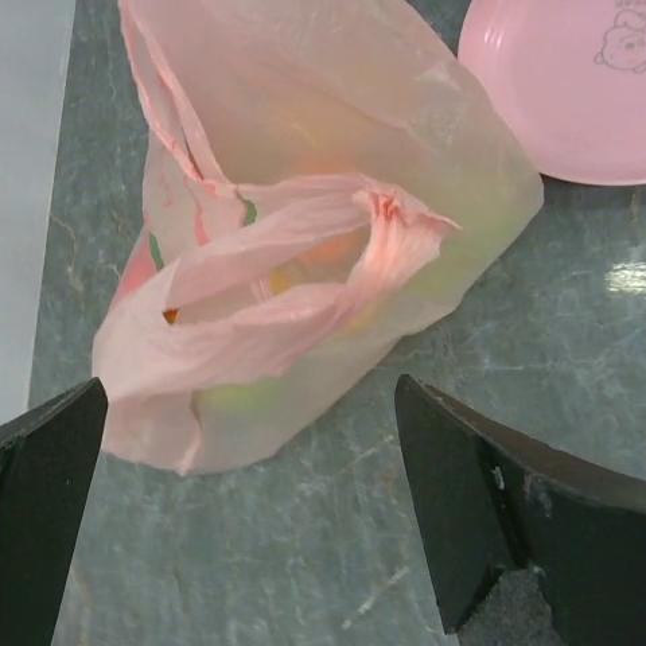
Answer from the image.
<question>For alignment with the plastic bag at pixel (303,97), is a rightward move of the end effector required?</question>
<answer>yes</answer>
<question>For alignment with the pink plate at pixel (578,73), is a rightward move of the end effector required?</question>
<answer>yes</answer>
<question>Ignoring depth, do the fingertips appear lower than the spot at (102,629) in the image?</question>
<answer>no</answer>
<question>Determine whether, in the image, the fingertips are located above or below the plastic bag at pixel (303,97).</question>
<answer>below</answer>
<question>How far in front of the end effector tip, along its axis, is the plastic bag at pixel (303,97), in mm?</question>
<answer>176 millimetres</answer>
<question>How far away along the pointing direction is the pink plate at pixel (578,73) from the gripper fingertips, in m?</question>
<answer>0.256 metres</answer>
